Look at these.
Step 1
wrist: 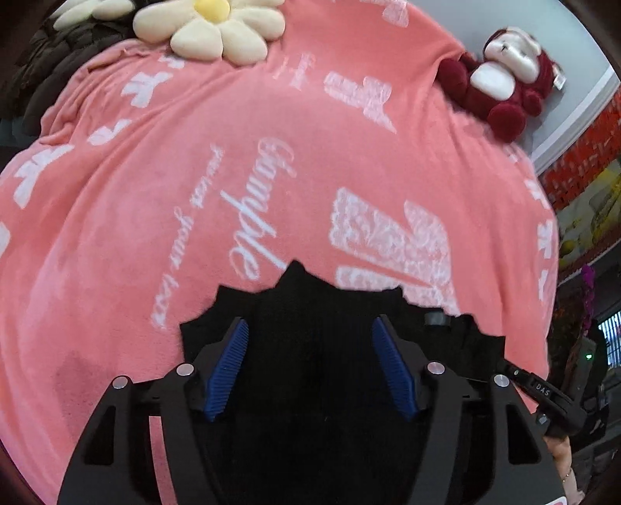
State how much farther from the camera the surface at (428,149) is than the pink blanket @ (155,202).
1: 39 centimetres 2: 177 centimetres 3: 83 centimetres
1
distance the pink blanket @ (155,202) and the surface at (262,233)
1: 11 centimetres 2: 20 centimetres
1
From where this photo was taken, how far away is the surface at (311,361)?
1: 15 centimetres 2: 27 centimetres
1
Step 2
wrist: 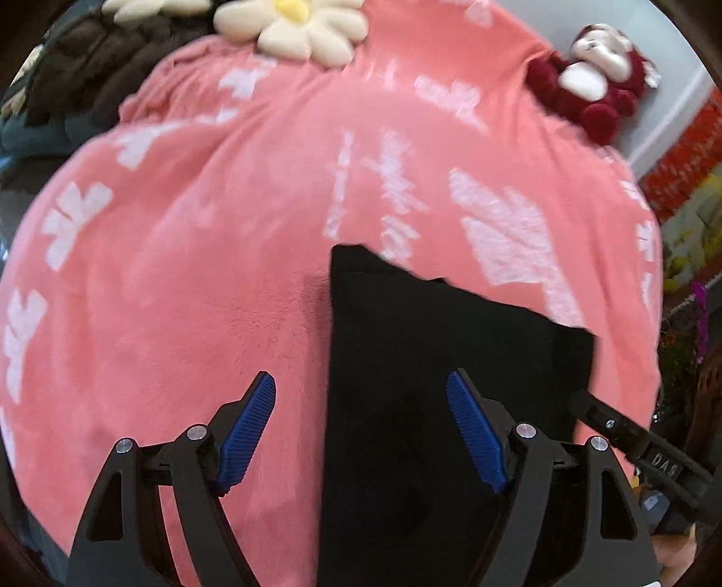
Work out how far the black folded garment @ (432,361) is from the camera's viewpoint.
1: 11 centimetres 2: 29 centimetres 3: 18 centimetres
3
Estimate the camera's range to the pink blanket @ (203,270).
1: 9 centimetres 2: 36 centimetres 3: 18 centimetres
3
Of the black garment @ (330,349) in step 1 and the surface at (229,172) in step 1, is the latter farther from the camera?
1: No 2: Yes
2
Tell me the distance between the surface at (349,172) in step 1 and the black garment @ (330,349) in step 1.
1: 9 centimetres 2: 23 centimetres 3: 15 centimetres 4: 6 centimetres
2
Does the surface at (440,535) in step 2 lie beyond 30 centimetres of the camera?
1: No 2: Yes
1
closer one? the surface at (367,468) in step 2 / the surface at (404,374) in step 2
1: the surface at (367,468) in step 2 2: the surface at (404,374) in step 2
1
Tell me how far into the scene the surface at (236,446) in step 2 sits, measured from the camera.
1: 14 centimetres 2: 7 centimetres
2
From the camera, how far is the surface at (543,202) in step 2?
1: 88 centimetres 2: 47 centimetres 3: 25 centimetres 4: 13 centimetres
2
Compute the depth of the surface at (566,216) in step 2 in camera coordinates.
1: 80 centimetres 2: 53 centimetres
2
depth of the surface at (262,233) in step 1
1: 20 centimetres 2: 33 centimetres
1
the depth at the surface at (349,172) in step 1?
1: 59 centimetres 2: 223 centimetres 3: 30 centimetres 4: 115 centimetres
3
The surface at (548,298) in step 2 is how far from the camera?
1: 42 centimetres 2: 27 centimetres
2
